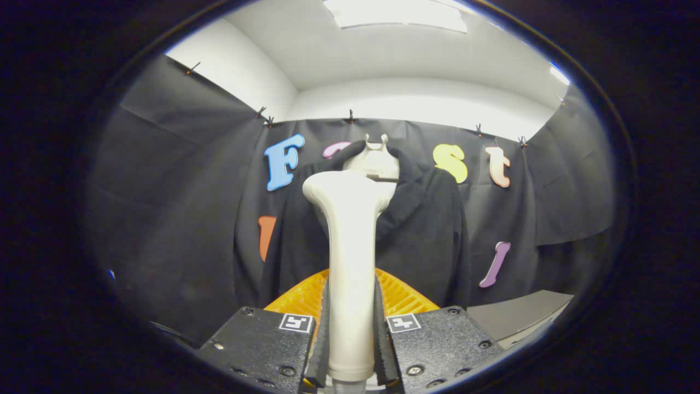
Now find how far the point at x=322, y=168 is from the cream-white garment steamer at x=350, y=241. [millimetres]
Best guess: 308 millimetres.
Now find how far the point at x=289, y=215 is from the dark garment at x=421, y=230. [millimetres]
Best guess: 279 millimetres.
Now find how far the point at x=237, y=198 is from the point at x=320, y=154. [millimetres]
Best guess: 534 millimetres.
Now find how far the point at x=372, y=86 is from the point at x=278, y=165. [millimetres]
Best guess: 1245 millimetres.
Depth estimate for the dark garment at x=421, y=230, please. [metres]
Approximately 0.314 metres.
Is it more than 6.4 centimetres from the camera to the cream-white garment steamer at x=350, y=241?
Yes
